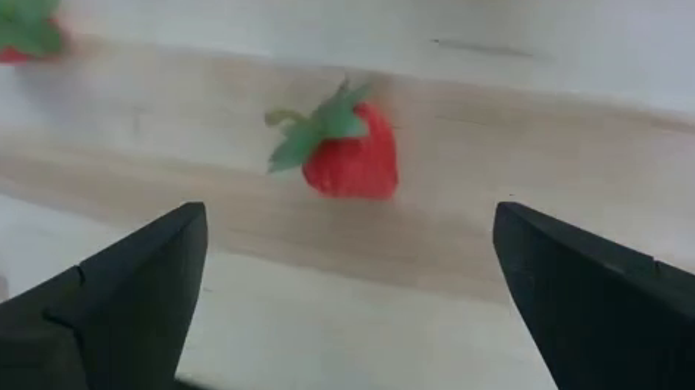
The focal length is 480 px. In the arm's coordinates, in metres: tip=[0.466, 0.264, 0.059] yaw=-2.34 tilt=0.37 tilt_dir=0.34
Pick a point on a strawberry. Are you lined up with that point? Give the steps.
Strawberry: pixel (349, 150)
Spot straight below the gripper: (406, 166)
Error right in the picture ≈ -0.013 m
Error up in the picture ≈ 0.009 m
Picture right, in the arm's axes = (cos(yaw), sin(yaw)) = (cos(-2.34), sin(-2.34)) = (-0.696, -0.718)
Picture up, in the arm's axes = (-sin(yaw), cos(yaw)) = (0.718, -0.696)
Move = error right × picture right + error up × picture up = -0.013 × (-0.696, -0.718) + 0.009 × (0.718, -0.696) = (0.016, 0.003) m
Target = tip + move = (0.466, 0.264) + (0.016, 0.003) = (0.482, 0.267) m
Length of the move = √(0.016² + 0.003²) = 0.016 m
Lined up (within 0.02 m)? 0.016 < 0.02, so yes
